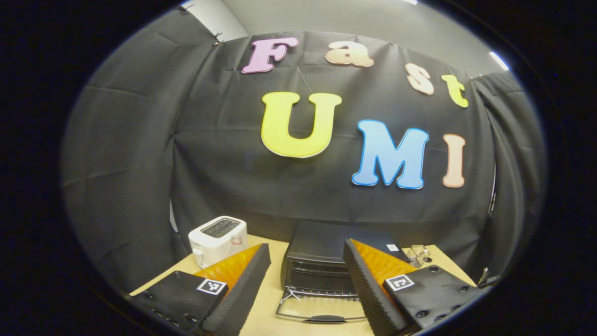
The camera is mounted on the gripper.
1. How far does the camera sit from the spot seen at (315, 263) in cm?
33.0 centimeters.
2. Judging from the image, how far is pixel (187, 94) from the spot seen at (315, 263) in cm?
109.7 centimeters.
3. In this picture, how far from the camera is pixel (187, 94) in cm?
70.5 centimeters.
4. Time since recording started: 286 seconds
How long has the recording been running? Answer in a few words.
286 seconds
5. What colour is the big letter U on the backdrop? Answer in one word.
Yellow
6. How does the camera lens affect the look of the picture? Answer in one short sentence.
The fisheye lens gives a rounded view with black corners.
7. How far away does pixel (354, 120) sit from the point where this was shot in cm?
66.7 centimeters.
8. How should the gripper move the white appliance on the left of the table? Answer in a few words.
Grip its sides gently, keep upright.
